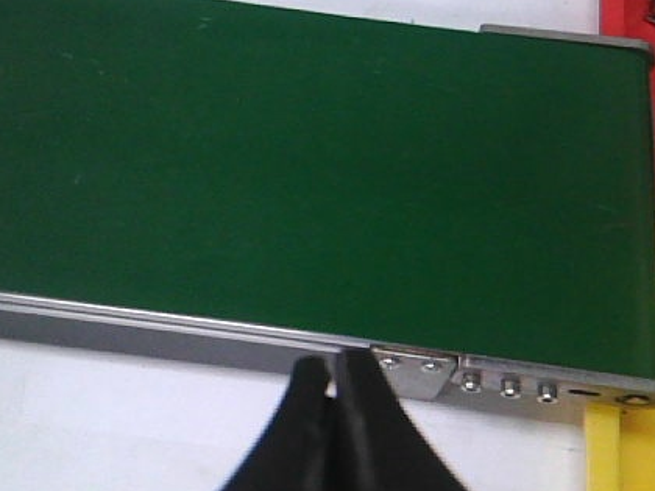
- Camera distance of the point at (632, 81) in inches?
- 13.1 in.
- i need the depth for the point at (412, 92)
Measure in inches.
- 12.9 in.
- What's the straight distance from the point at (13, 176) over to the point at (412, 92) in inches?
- 6.6 in.
